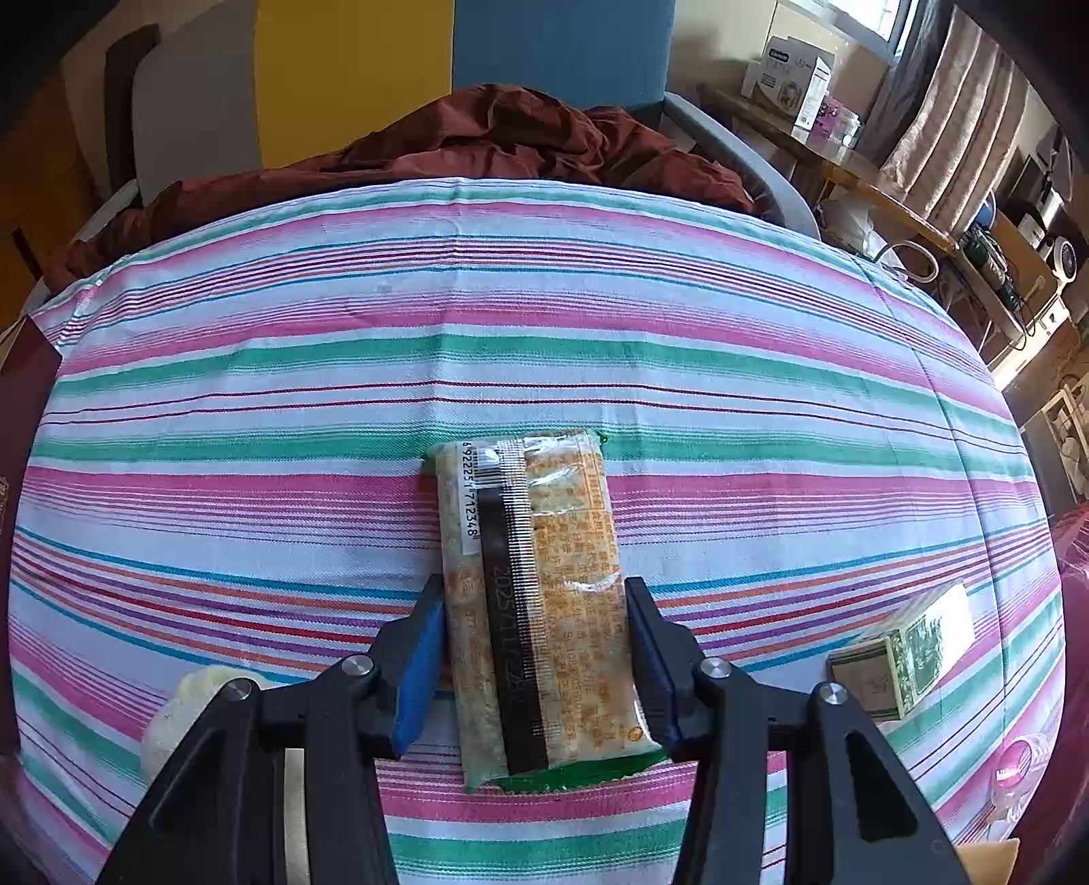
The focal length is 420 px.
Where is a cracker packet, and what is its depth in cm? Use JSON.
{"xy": [550, 714], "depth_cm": 9.2}
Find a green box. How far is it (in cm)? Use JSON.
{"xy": [871, 665], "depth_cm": 9.3}
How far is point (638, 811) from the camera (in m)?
0.090
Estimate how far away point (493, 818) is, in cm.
8.8
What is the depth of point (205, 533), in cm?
11.6
